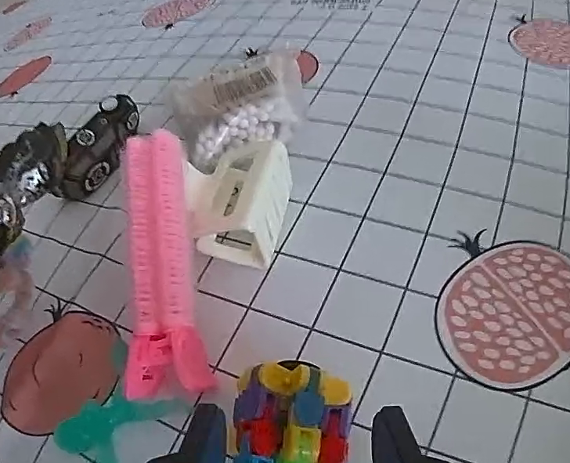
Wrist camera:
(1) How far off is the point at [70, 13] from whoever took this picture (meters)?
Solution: Its depth is about 0.516 meters.
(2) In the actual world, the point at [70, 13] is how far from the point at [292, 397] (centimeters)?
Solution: I get 57.1 centimeters.
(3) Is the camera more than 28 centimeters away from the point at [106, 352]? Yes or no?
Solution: No
